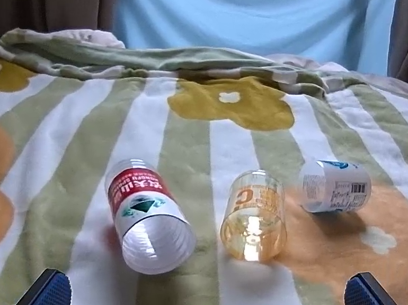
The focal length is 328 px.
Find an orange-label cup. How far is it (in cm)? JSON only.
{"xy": [255, 214], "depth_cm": 29.1}
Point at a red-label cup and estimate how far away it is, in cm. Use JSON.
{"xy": [149, 217], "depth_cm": 24.9}
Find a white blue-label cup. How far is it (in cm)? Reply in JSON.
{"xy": [337, 185], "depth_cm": 34.4}
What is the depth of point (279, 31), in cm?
112.8
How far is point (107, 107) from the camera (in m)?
0.541
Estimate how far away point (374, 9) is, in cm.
106.9
